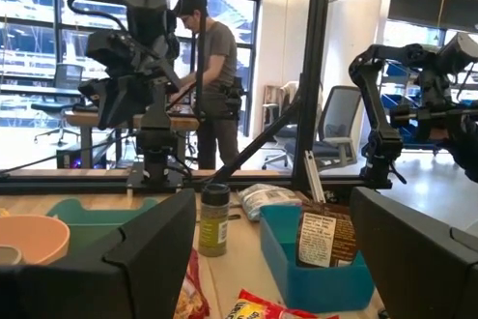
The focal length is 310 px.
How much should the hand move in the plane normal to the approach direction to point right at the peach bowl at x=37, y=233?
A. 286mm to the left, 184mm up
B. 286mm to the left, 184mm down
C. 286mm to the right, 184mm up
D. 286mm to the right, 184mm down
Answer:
B. 286mm to the left, 184mm down
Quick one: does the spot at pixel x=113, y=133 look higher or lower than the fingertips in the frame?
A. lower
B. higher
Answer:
B. higher
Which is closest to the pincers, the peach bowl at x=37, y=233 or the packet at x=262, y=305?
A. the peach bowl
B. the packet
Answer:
B. the packet
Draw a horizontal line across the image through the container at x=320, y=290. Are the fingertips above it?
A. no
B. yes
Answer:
B. yes
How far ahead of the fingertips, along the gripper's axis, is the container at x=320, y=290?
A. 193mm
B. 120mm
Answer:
A. 193mm
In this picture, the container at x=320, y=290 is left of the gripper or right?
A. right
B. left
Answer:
A. right
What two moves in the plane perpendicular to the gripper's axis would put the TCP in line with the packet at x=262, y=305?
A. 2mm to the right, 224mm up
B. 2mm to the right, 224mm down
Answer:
B. 2mm to the right, 224mm down
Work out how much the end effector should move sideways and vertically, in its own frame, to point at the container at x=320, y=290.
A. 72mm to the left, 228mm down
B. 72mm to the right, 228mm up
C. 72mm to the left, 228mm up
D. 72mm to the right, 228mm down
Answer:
D. 72mm to the right, 228mm down
